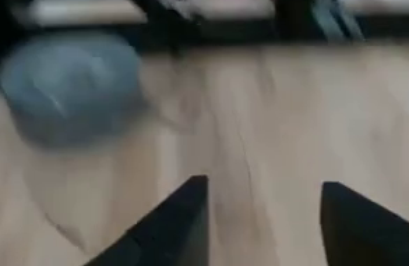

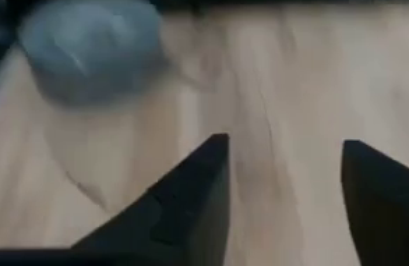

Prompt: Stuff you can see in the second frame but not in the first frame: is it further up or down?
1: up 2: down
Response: 2

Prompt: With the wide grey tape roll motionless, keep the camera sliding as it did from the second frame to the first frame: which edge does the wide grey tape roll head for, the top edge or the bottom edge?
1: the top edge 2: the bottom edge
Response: 2

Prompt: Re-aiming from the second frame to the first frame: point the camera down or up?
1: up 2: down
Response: 1

